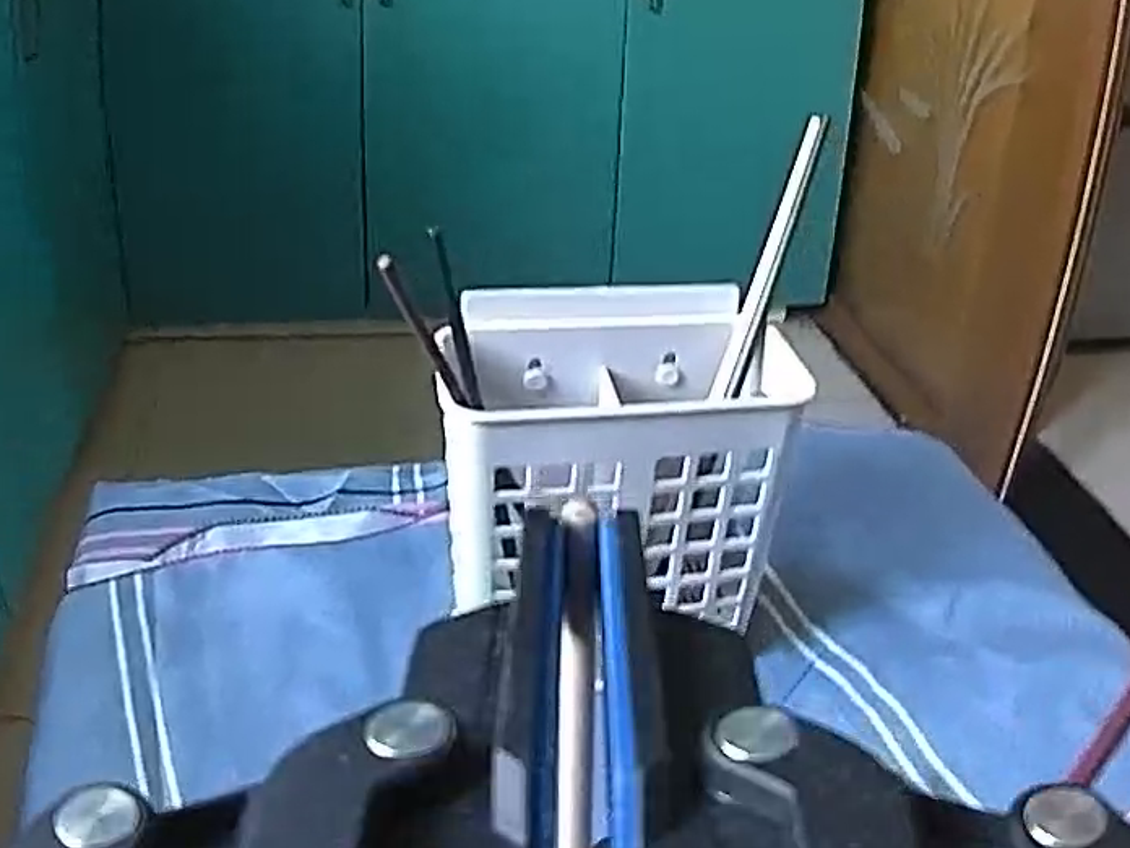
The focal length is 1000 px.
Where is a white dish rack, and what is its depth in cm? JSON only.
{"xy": [596, 376], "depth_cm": 43.7}
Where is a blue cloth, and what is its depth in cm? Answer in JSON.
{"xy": [228, 618], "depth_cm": 45.1}
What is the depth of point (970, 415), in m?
1.401
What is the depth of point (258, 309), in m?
1.670
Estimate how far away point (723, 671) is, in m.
0.095
